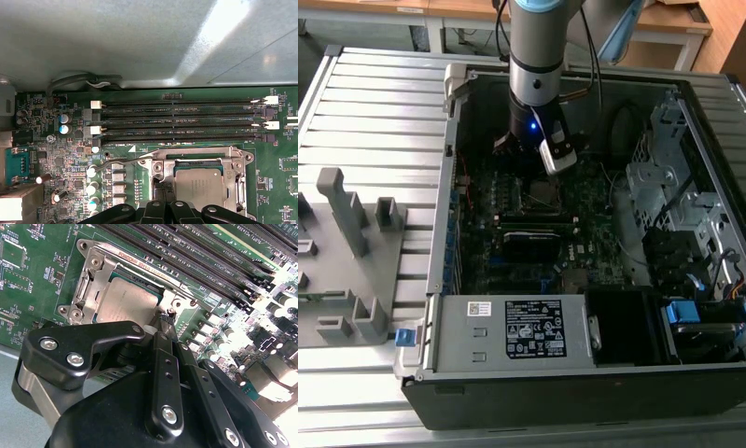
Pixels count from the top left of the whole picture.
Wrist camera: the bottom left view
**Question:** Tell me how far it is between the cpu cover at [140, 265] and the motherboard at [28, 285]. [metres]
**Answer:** 0.092 metres.

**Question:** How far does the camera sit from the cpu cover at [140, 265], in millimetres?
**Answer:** 136 millimetres.

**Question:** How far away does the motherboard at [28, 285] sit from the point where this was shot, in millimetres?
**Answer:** 147 millimetres.

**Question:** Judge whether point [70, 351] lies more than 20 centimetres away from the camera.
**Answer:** No.

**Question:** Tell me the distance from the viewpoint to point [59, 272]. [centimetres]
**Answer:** 14.1 centimetres.

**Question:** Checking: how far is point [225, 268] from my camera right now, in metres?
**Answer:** 0.136 metres.

